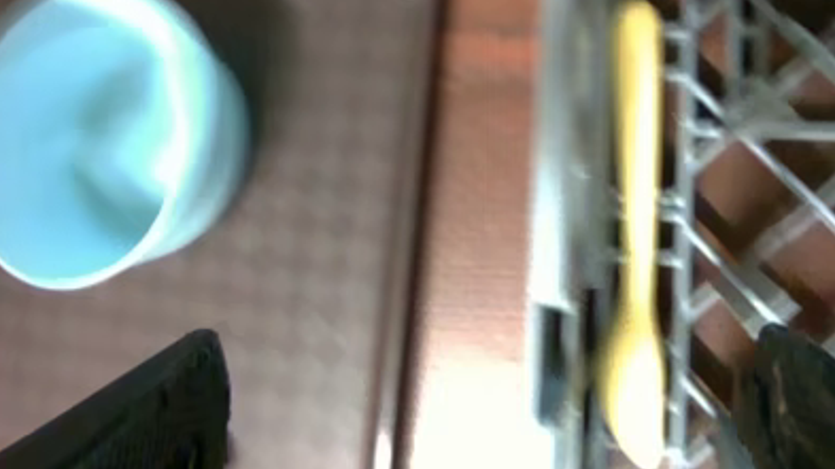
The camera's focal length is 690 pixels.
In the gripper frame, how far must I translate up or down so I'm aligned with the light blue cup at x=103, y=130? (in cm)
Shift 5.8 centimeters down.

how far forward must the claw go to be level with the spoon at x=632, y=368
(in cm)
Around 10.3 centimeters to go.

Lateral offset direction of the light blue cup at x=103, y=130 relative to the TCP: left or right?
Left for the light blue cup at x=103, y=130.

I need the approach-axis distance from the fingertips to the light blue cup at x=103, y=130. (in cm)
Around 21.5 centimeters forward.

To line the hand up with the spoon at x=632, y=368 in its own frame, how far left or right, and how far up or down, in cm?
The gripper should go 5.1 centimeters right and 9.3 centimeters down.

